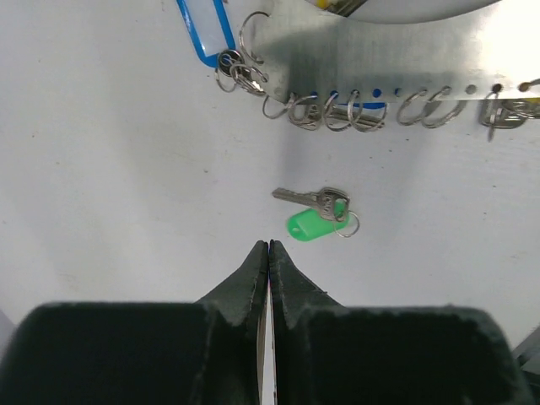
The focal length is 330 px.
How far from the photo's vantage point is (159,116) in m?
0.221

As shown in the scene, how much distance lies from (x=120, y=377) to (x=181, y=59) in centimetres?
19.4

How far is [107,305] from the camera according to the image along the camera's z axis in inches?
1.35

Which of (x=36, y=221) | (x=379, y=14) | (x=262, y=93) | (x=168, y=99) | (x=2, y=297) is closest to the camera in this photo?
(x=379, y=14)

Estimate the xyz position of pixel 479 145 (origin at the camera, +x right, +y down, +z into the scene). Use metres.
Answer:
(0.109, -0.031, 0.170)

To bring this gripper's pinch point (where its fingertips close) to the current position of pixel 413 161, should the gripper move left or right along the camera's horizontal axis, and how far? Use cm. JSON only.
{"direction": "right", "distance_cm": 8.1}

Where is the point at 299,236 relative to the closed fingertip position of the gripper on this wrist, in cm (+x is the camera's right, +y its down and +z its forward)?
(2.2, 0.5, 9.6)

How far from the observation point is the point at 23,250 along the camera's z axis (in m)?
0.411

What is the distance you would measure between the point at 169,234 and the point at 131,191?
50 mm

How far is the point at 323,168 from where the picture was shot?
8.17 inches

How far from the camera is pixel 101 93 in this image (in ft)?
0.732

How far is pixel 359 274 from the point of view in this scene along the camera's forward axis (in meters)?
0.256

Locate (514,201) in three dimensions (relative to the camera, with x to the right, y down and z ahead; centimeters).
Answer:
(13.6, -0.3, 18.3)

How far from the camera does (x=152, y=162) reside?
0.249 m

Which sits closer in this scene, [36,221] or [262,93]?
[262,93]

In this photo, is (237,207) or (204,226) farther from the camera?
(204,226)

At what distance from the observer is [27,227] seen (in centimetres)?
37.1

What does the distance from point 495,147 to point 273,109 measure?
0.392 feet

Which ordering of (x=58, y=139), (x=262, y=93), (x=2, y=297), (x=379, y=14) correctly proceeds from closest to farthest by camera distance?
(x=379, y=14), (x=262, y=93), (x=58, y=139), (x=2, y=297)

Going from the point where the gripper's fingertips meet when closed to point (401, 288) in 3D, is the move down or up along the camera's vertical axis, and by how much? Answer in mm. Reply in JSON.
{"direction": "down", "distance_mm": 45}

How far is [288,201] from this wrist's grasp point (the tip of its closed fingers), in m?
0.086

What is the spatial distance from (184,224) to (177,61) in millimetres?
136

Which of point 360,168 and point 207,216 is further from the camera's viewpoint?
point 207,216

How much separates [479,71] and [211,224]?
20.4 centimetres

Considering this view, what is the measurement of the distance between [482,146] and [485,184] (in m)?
0.024

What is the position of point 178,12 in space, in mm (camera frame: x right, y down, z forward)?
(-49, -103, 175)

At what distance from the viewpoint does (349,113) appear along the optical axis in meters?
0.164
